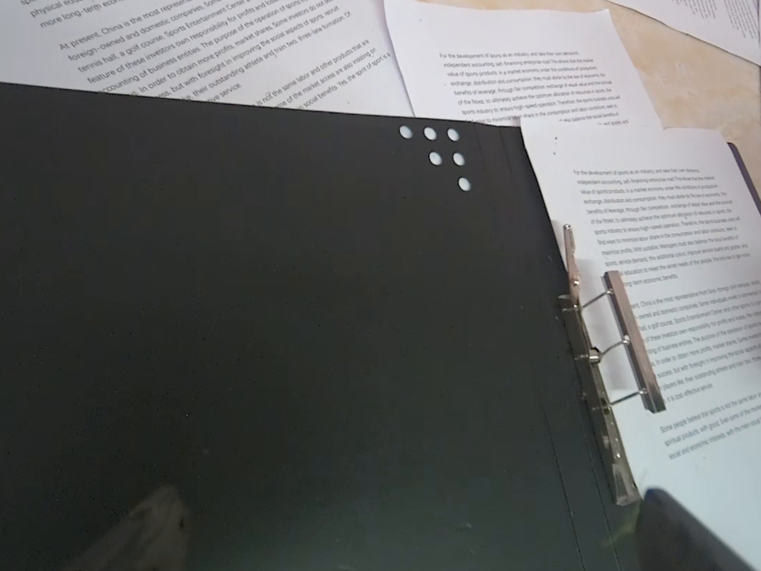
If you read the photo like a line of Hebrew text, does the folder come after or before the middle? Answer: After.
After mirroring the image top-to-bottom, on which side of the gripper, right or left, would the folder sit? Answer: Left.
